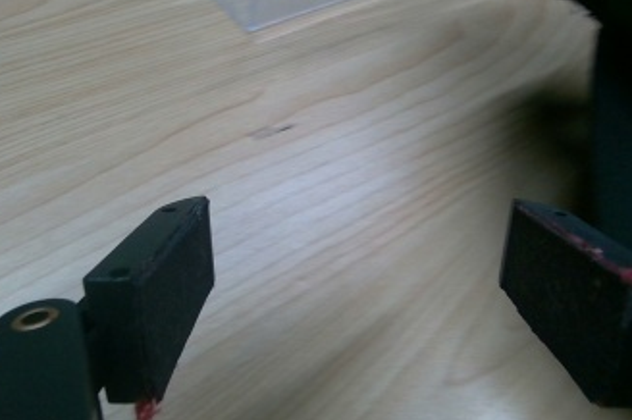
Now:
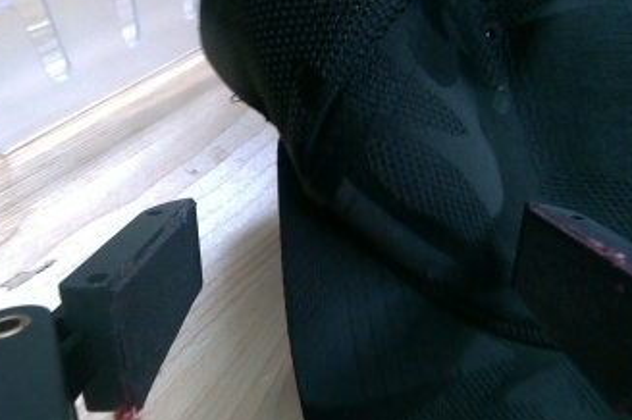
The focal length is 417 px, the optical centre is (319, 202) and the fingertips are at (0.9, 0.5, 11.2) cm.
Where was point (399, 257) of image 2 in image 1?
out of view
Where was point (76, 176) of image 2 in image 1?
[310, 60]
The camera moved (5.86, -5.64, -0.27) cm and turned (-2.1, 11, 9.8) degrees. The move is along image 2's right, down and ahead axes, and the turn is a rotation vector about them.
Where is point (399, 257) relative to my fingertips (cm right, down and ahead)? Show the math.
Match in image 1: out of view, so can't triangulate
Depth by eye ≈ 12.5 cm
Right of the camera = (x - centre x) · depth / focal length = (399 - 319) · 12.5 / 417 = 2.4 cm
Down from the camera = (y - centre y) · depth / focal length = (257 - 202) · 12.5 / 417 = 1.6 cm
Offset = (right, down, depth) - fingertips = (2.4, 1.6, 12.5) - (0.9, 0.5, 11.2) = (1.5, 1.1, 1.3) cm
If I closed now, would that point be between the fingertips? maybe
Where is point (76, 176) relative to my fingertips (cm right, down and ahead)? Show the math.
Match in image 1: (310, 60)
Lens distortion: small
Corrected for the turn = (310, 60) rotated by (2.1, -11, -9.8) degrees = (202, 49)
Disparity in y = 49 - 176 = -127 px
Pixels from centre = 49 - 202 = -153 px
Depth = (focal length · move down - pixels from centre · move ahead) / disparity = (417 · (-5.64) - (-153) · (-0.27)) / (-127) = (-2351.88 - 41.31) / (-127) = -2393.19 / (-127) = 18.8 cm
Right of the camera = (x - centre x) · depth / focal length = (76 - 319) · 18.8 / 417 = -11.0 cm
Down from the camera = (y - centre y) · depth / focal length = (176 - 202) · 18.8 / 417 = -1.2 cm
Offset = (right, down, depth) - fingertips = (-11.0, -1.2, 18.8) - (0.9, 0.5, 11.2) = (-11.9, -1.7, 7.6) cm
If I closed now, would that point be between the fingertips? no
